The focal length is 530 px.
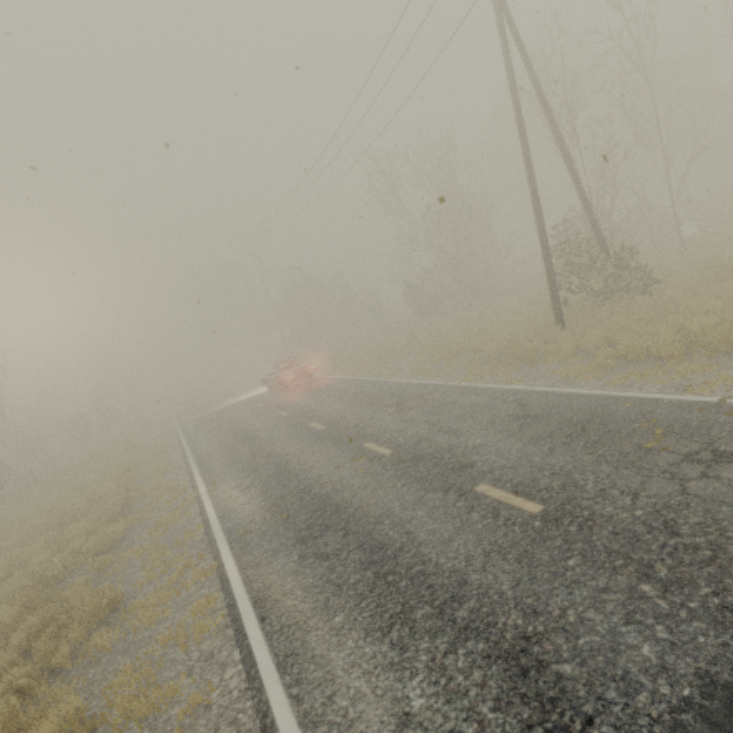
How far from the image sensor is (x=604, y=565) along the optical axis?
5.01 meters

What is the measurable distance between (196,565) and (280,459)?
446cm

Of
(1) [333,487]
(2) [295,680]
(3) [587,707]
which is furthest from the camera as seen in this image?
(1) [333,487]

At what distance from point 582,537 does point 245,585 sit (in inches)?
206

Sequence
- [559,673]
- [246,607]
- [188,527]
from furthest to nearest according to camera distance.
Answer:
[188,527]
[246,607]
[559,673]

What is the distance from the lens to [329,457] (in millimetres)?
12693

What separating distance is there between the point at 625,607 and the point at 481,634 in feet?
4.51

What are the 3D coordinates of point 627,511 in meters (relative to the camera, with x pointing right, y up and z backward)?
(2.99, -1.66, -5.71)

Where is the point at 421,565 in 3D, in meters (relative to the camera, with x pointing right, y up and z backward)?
(0.71, -2.50, -6.52)

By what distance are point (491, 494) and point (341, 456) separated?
5.48 meters

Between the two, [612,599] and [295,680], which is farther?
[295,680]

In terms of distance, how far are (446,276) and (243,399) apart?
14.3 m

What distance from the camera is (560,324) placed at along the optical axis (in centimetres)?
1589

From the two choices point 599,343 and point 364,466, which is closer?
point 364,466

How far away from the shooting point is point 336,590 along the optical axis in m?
6.91

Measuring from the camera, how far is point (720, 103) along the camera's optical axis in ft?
108

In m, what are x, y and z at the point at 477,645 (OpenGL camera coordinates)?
(1.06, -2.62, -4.81)

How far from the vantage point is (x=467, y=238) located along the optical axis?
33.2 meters

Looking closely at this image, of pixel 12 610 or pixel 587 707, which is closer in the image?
pixel 587 707

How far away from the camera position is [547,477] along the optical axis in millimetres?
7260

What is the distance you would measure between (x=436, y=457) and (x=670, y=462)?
4357 mm
